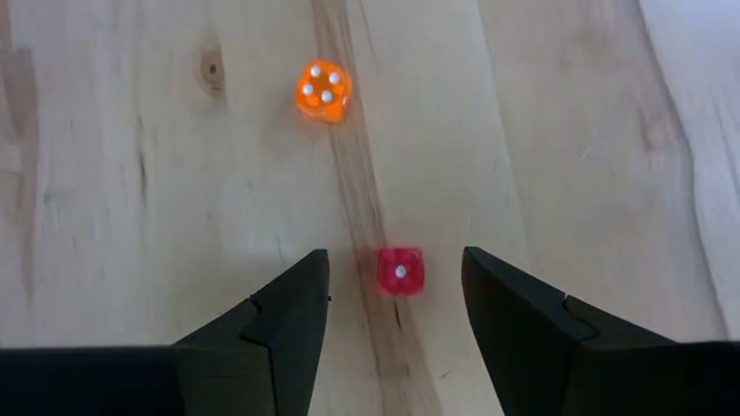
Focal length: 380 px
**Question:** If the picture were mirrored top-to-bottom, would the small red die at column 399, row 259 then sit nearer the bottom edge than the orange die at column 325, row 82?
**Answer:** no

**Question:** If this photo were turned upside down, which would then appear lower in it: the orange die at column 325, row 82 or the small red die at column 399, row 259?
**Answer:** the orange die

